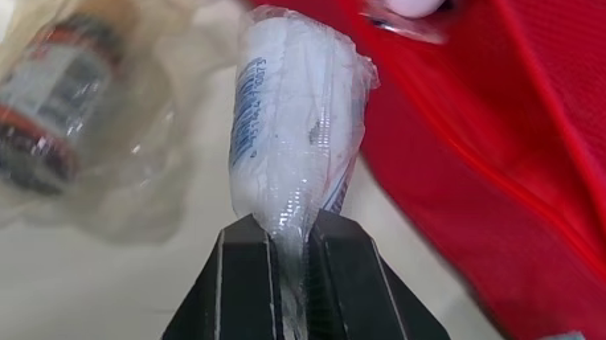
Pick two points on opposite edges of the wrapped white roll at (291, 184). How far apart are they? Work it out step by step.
Real size ≈ 2.4 cm
Edges: (229, 169), (343, 198)
Apparent size = √((343 - 229)² + (198 - 169)²) = 118 px
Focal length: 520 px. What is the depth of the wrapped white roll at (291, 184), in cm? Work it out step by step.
Depth = focal length · real size / apparent size = 520 · 2.4 / 118 = 10.6 cm
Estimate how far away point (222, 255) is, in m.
0.076
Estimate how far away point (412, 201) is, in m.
0.160
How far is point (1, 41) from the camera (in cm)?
15.1
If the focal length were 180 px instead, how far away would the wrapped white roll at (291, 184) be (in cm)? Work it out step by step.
Depth = focal length · real size / apparent size = 180 · 2.4 / 118 = 3.7 cm
